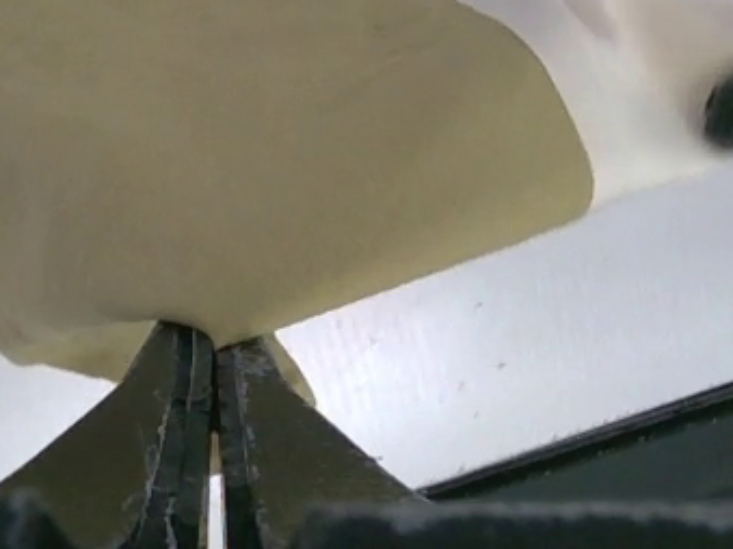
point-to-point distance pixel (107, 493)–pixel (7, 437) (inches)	11.5
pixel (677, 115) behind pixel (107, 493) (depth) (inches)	4.3
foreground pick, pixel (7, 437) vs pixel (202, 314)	pixel (202, 314)
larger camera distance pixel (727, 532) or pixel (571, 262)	pixel (571, 262)
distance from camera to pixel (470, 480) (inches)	16.3
